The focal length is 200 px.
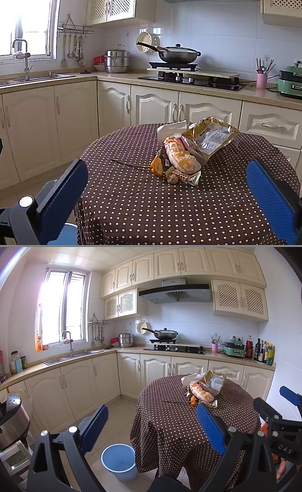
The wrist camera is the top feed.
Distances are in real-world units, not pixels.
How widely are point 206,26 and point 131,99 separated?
92.3 centimetres

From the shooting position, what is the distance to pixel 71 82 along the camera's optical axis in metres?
1.472

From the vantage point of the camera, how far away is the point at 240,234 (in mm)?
253

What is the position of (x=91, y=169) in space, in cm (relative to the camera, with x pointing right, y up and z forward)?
(-13.9, -11.1, 43.4)

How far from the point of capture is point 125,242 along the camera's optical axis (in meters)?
0.275

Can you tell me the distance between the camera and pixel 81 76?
5.366 ft

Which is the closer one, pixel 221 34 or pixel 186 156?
pixel 186 156

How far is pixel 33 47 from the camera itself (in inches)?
67.47

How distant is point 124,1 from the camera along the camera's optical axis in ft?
5.370

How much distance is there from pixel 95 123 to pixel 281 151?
1.522 meters

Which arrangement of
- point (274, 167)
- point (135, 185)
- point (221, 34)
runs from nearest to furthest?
1. point (135, 185)
2. point (274, 167)
3. point (221, 34)

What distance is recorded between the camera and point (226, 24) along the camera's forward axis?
1.438m

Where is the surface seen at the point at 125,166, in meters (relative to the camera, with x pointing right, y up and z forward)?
(-0.061, -0.105, 0.457)

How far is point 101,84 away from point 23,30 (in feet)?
3.512

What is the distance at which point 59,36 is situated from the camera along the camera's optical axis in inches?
70.57

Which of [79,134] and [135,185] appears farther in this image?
[79,134]

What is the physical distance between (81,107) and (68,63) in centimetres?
71.5

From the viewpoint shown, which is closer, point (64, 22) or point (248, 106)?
point (248, 106)

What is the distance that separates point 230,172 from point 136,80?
1.121 meters

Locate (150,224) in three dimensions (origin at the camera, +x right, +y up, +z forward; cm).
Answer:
(-0.3, -16.6, 28.7)

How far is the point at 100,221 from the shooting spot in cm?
29.7

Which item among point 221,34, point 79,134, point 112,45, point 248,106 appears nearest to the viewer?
point 248,106

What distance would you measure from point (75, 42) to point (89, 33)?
0.676ft
